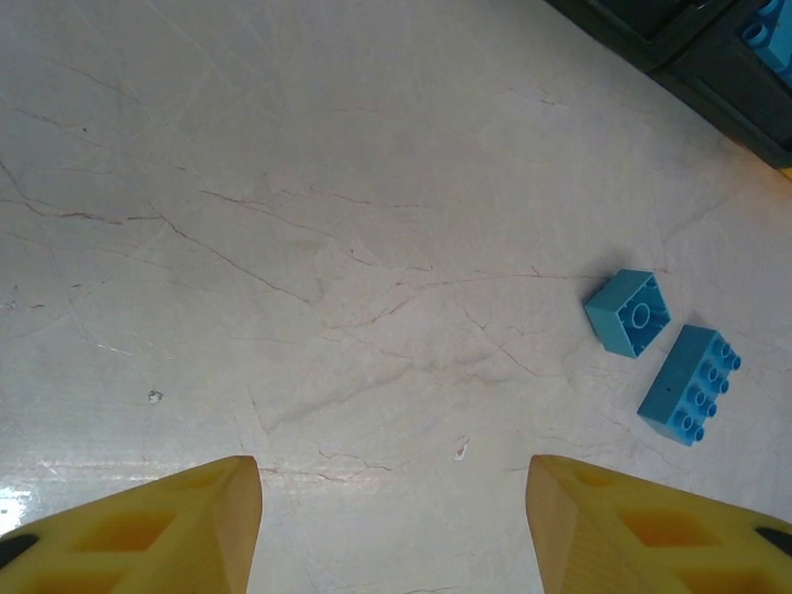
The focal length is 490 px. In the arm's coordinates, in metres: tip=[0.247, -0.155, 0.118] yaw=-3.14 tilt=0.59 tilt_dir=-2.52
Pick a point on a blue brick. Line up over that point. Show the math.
Blue brick: at (681, 401)
Where the gripper would land: (260, 364)
Gap right in the image ≈ 0.226 m
Gap up in the image ≈ -0.046 m
Image right, in the arm's axes = (cos(yaw), sin(yaw)) = (cos(-3.14), sin(-3.14)) = (-1.000, -0.002)
Image up, in the arm's axes = (-sin(yaw), cos(yaw)) = (0.002, -1.000)
Move = gap right × image right + gap up × image up = 0.226 × (-1.000, -0.002) + (-0.046) × (0.002, -1.000) = (-0.226, 0.046) m
Target = tip + move = (0.247, -0.155) + (-0.226, 0.046) = (0.021, -0.109) m
Distance to move = √((-0.226)² + 0.046²) = 0.231 m
Lined up before moving (within 0.02 m)? 0.231 ≥ 0.02, so no
